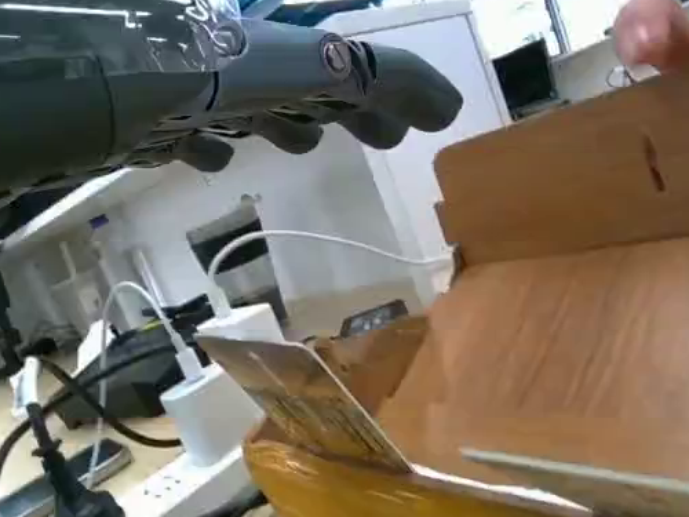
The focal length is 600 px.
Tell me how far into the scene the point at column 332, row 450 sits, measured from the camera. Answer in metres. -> Close to 0.182m.
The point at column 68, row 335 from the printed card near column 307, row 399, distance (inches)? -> Close to 46.5in.
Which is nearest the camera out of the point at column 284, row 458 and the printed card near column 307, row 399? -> Pretty sure it's the printed card near column 307, row 399.
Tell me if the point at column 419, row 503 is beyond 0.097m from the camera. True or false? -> True
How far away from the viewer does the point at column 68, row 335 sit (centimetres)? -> Somewhere near 119.3cm.
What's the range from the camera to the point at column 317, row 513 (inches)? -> I'd estimate 7.6in.
